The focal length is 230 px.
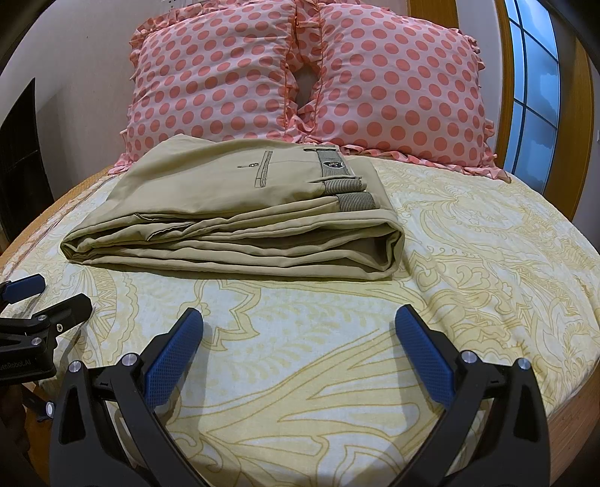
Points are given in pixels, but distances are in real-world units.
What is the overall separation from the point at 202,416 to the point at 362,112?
0.461 meters

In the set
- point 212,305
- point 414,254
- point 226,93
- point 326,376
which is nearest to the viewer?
point 326,376

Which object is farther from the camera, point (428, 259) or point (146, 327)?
point (428, 259)

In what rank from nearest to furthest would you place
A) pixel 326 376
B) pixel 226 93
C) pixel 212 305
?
pixel 326 376, pixel 212 305, pixel 226 93

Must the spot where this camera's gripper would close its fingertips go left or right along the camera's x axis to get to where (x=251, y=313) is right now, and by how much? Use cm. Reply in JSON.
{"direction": "left", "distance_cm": 2.8}

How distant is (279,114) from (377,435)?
0.492 meters

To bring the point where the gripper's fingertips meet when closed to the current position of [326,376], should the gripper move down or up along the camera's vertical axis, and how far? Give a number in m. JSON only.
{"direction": "down", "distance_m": 0.022}

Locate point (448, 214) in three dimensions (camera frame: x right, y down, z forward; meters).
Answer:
(0.158, -0.031, 0.207)

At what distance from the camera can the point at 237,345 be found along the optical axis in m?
0.105

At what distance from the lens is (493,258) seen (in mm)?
145

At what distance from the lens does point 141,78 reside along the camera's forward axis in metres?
0.364

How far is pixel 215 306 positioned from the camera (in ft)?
0.409

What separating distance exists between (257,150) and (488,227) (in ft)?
1.030

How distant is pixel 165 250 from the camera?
15.4 centimetres

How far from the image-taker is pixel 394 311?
0.118 m

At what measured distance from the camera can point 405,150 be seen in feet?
1.256

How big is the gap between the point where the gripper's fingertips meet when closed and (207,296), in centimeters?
5.7

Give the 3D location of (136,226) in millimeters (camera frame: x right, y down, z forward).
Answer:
(-129, -14, 149)

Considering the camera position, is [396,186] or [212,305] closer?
[212,305]

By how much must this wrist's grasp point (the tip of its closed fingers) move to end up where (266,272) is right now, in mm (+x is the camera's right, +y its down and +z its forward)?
(-22, -19, 13)

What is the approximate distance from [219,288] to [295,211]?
80 mm

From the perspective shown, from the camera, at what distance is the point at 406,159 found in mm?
382

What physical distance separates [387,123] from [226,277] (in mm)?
389

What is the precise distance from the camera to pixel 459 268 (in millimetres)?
139

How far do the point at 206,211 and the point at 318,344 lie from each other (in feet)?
0.407

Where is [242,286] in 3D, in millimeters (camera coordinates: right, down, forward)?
(-35, 26, 138)

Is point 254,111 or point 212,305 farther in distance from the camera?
point 254,111
